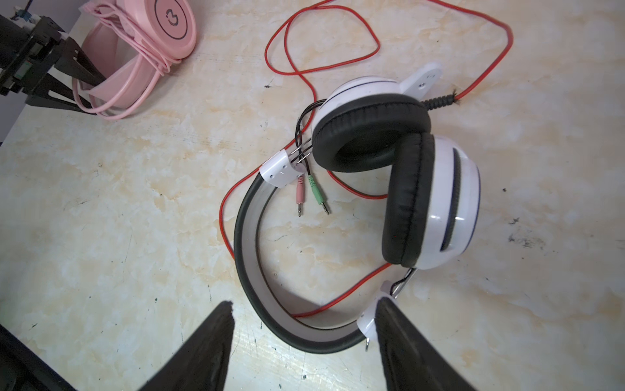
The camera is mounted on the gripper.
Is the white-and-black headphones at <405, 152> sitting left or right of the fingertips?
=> right
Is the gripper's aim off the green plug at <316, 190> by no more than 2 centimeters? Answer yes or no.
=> no
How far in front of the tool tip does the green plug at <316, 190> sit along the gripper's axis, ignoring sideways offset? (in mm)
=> 157 millimeters
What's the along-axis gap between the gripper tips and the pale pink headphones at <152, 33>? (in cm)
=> 30.5 centimeters
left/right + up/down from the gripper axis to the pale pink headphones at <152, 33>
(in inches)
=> left: 8.2 inches, then up: 5.0 inches
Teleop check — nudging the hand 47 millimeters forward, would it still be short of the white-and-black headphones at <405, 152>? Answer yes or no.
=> yes
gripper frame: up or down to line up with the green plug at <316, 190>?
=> down
